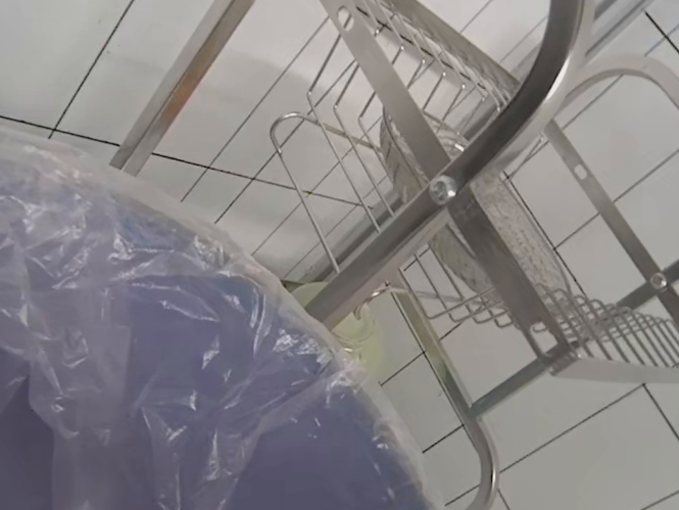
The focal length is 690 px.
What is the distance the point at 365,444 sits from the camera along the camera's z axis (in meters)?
0.230

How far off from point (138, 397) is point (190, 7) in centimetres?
29.4

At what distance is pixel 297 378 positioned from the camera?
0.743 feet

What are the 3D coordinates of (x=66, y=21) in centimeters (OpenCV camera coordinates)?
(-15.3, -12.0, 37.7)

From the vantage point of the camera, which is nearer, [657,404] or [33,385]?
[33,385]

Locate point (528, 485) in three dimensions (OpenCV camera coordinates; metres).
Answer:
(0.171, 0.202, 0.644)

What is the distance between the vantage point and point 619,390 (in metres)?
0.608

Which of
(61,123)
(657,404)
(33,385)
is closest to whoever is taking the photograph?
(33,385)

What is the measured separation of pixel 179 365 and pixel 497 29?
49.2cm

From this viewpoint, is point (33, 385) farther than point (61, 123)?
No

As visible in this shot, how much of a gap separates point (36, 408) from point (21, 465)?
2.1cm

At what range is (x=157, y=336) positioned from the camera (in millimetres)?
176

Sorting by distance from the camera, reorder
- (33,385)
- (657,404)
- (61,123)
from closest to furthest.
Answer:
(33,385), (61,123), (657,404)

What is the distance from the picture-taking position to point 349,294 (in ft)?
0.921

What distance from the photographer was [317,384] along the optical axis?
228mm

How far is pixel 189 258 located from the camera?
20.7 centimetres

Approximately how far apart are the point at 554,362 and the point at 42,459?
170mm

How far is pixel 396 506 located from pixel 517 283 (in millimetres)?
83

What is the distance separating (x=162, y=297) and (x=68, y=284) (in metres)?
0.042

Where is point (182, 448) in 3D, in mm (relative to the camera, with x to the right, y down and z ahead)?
(-45, 52, 190)

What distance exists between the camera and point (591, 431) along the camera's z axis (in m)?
0.619

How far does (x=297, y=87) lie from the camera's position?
20.44 inches
